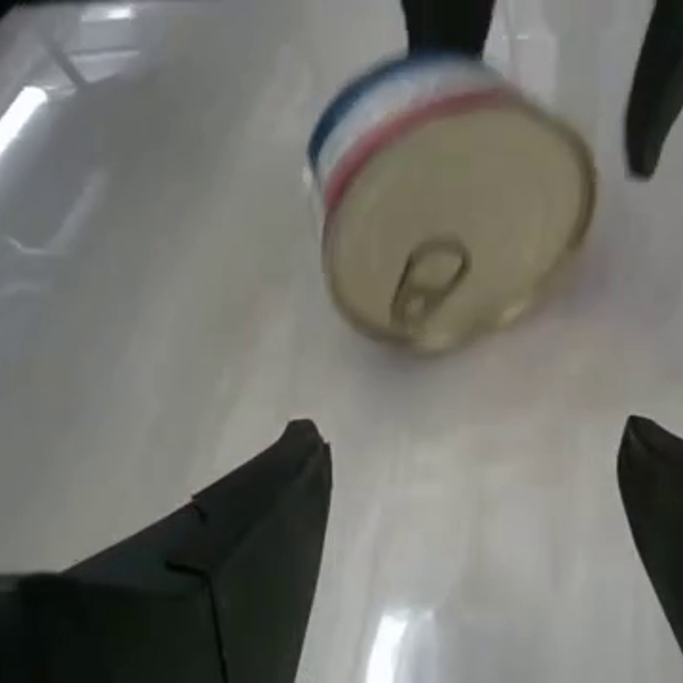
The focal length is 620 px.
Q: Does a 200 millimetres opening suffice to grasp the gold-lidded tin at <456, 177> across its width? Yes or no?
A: yes
